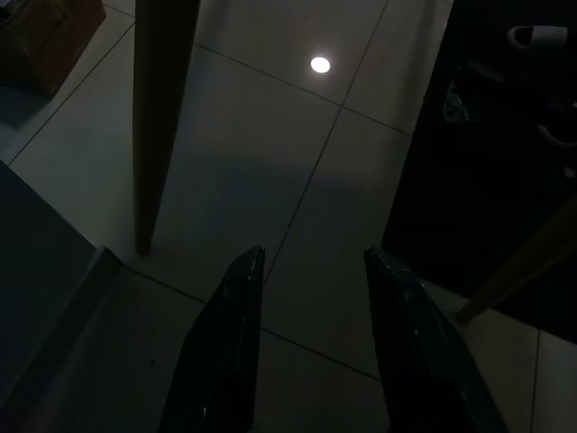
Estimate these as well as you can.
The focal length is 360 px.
Need depth of the spot at pixel (239,54) from the camera. approx. 98.1 cm
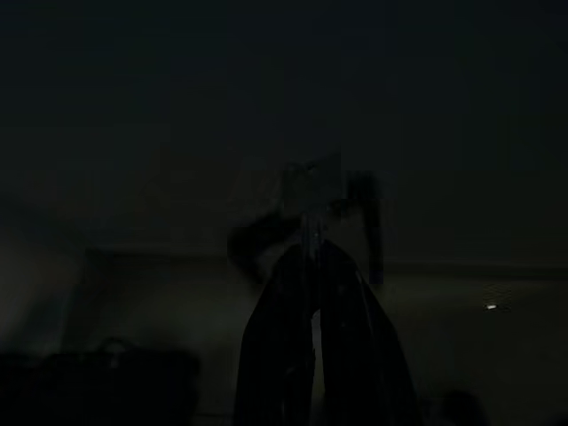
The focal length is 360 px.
Need depth of the spot at pixel (277,275) from the camera. approx. 9.4 cm
